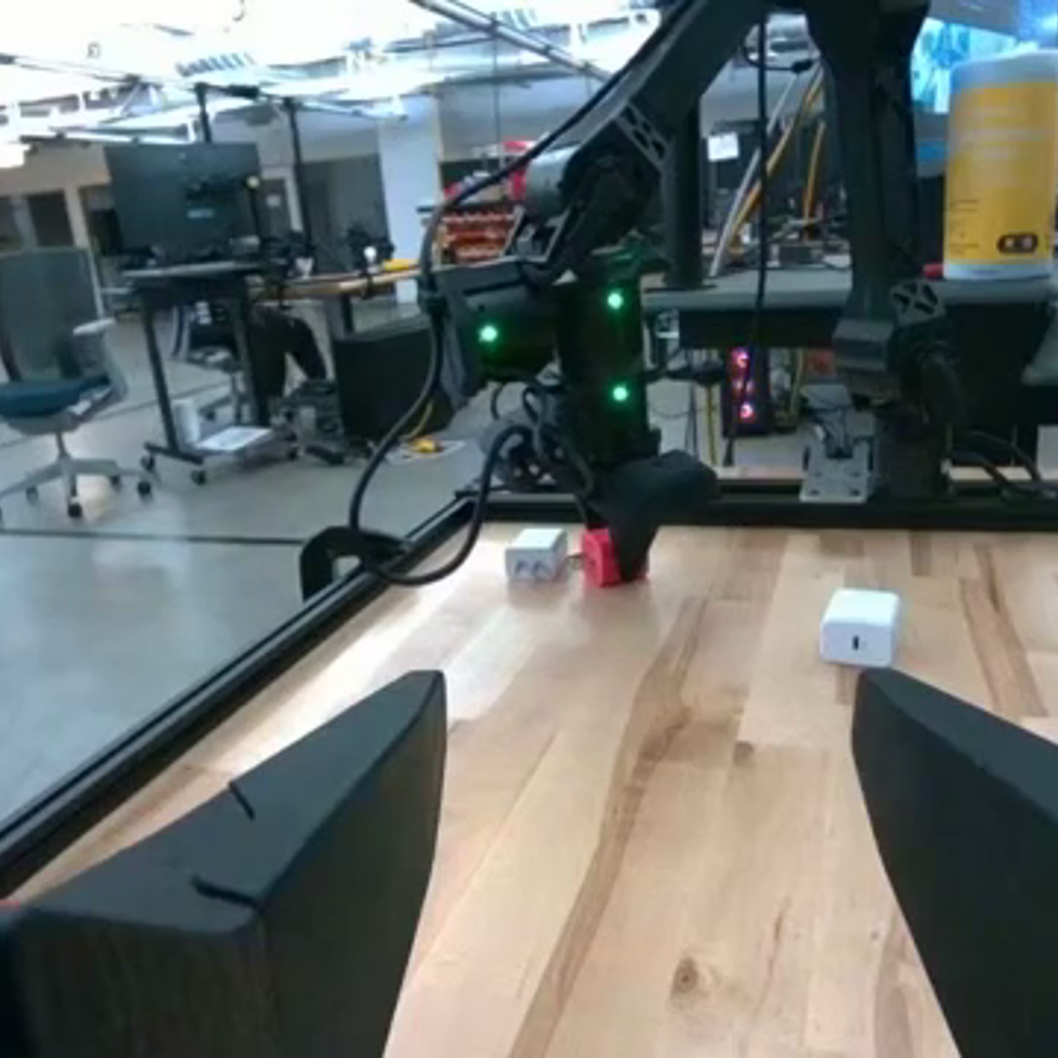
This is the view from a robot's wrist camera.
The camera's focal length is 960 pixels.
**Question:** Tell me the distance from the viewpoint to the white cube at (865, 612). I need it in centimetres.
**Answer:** Around 52.2 centimetres

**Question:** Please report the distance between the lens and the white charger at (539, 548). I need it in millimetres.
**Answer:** Around 679 millimetres

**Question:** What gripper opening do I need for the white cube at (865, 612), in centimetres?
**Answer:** Around 3.8 centimetres

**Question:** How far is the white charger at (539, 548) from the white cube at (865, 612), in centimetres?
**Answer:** Around 24.4 centimetres

